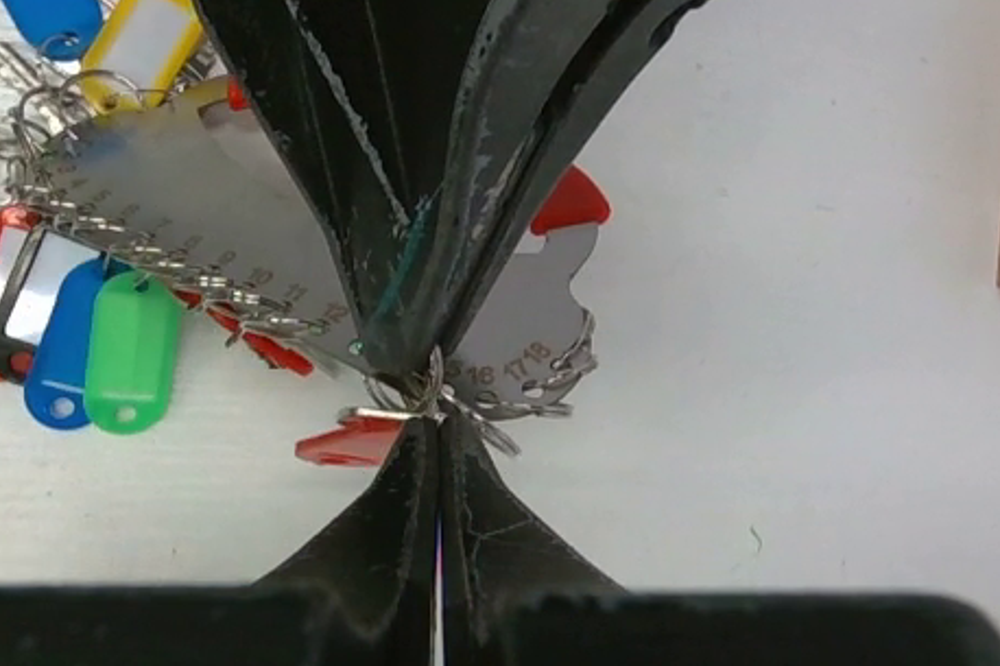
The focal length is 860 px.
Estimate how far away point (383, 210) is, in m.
0.14
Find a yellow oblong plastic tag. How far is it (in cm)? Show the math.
Position in the image: (153, 33)
Endpoints: (110, 18), (182, 63)
Size in the image = sqrt((182 - 110)^2 + (63 - 18)^2) = 85 px
Actual size: about 2.2 cm
Depth = focal length * actual size / size in the image = 860 * 2.2 / 85 = 22.3 cm
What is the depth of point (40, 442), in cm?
23.1
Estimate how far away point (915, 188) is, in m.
0.32
